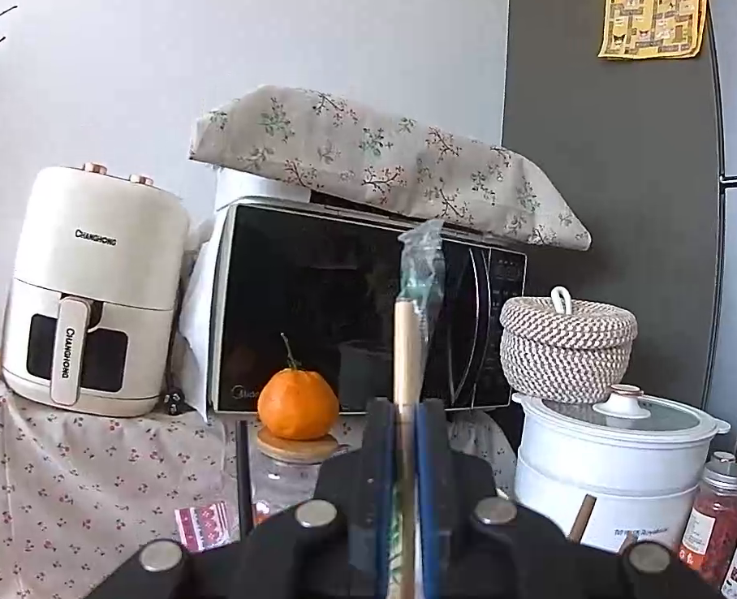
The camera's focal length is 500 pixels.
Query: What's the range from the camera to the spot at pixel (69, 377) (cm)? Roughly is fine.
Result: 46 centimeters.
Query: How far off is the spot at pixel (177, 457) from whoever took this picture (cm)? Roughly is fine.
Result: 56 centimeters.
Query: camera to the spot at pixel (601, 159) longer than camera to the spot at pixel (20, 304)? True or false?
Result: True.
